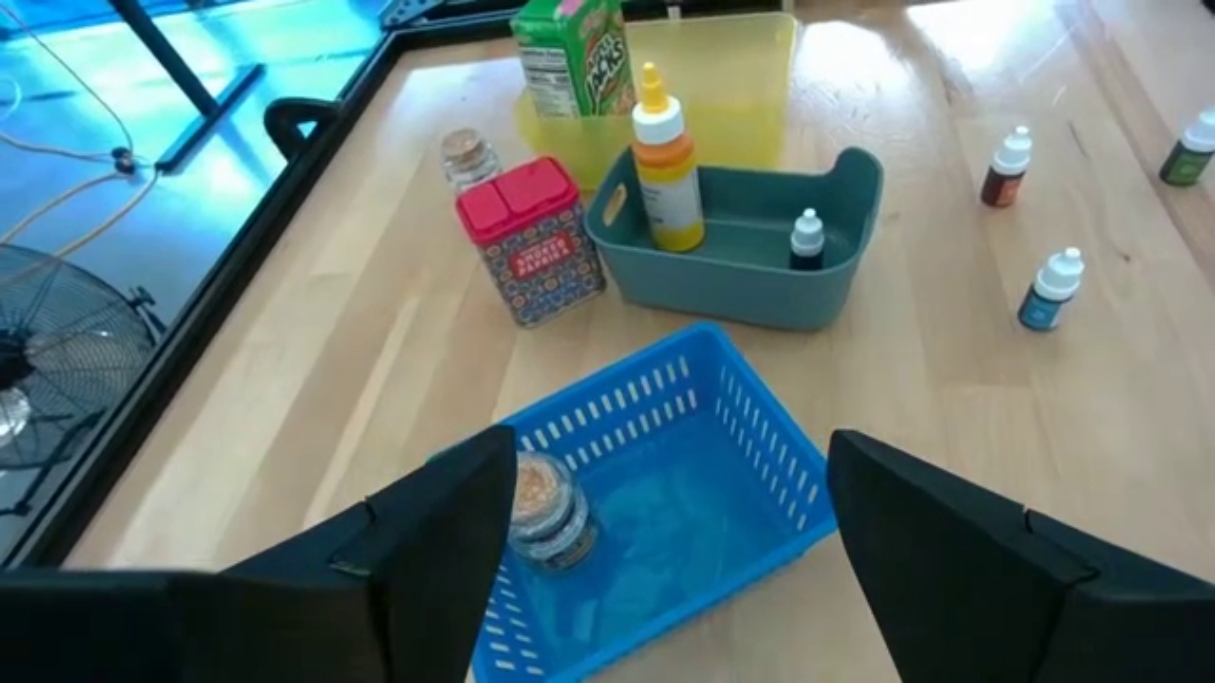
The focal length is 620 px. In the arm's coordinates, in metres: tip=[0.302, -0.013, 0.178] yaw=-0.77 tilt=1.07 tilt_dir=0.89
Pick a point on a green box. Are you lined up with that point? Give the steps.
Green box: pixel (568, 54)
Going straight down, the gripper lands: below the picture
Offset right in the picture ≈ -0.050 m
Offset up in the picture ≈ 0.336 m
Picture right, in the arm's axes = (cos(yaw), sin(yaw)) = (cos(-0.77), sin(-0.77)) = (0.718, -0.696)
Picture up, in the arm's axes = (-sin(yaw), cos(yaw)) = (0.696, 0.718)
Move = offset right × picture right + offset up × picture up = -0.050 × (0.718, -0.696) + 0.336 × (0.696, 0.718) = (0.198, 0.276) m
Goal = tip + move = (0.302, -0.013) + (0.198, 0.276) = (0.500, 0.263) m
Distance to move = √(0.198² + 0.276²) = 0.340 m
Lined up (within 0.02 m)? 0.340 ≥ 0.02, so no
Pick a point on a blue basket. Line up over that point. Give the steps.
Blue basket: pixel (654, 473)
Going straight down, the gripper lands: below the picture
Offset right in the picture ≈ -0.020 m
Offset up in the picture ≈ 0.097 m
Picture right, in the arm's axes = (cos(yaw), sin(yaw)) = (cos(-0.77), sin(-0.77)) = (0.718, -0.696)
Picture up, in the arm's axes = (-sin(yaw), cos(yaw)) = (0.696, 0.718)
Move = offset right × picture right + offset up × picture up = -0.020 × (0.718, -0.696) + 0.097 × (0.696, 0.718) = (0.053, 0.084) m
Goal = tip + move = (0.302, -0.013) + (0.053, 0.084) = (0.355, 0.071) m
Distance to move = √(0.053² + 0.084²) = 0.099 m
Lined up before moving (within 0.02 m)? 0.099 ≥ 0.02, so no
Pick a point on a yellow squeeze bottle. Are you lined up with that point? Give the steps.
Yellow squeeze bottle: pixel (661, 162)
Going straight down, the gripper lands: below the picture
Offset right in the picture ≈ 0.001 m
Offset up in the picture ≈ 0.249 m
Picture right, in the arm's axes = (cos(yaw), sin(yaw)) = (cos(-0.77), sin(-0.77)) = (0.718, -0.696)
Picture up, in the arm's axes = (-sin(yaw), cos(yaw)) = (0.696, 0.718)
Move = offset right × picture right + offset up × picture up = 0.001 × (0.718, -0.696) + 0.249 × (0.696, 0.718) = (0.174, 0.178) m
Goal = tip + move = (0.302, -0.013) + (0.174, 0.178) = (0.476, 0.165) m
Distance to move = √(0.174² + 0.178²) = 0.249 m
Lined up (within 0.02 m)? 0.249 ≥ 0.02, so no
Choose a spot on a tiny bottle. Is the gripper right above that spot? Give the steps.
Tiny bottle: pixel (807, 239)
Going straight down, the gripper lands: below the picture
Offset right in the picture ≈ 0.075 m
Offset up in the picture ≈ 0.210 m
Picture right, in the arm's axes = (cos(yaw), sin(yaw)) = (cos(-0.77), sin(-0.77)) = (0.718, -0.696)
Picture up, in the arm's axes = (-sin(yaw), cos(yaw)) = (0.696, 0.718)
Move = offset right × picture right + offset up × picture up = 0.075 × (0.718, -0.696) + 0.210 × (0.696, 0.718) = (0.200, 0.099) m
Goal = tip + move = (0.302, -0.013) + (0.200, 0.099) = (0.502, 0.086) m
Distance to move = √(0.200² + 0.099²) = 0.223 m
Lined up (within 0.02 m)? 0.223 ≥ 0.02, so no
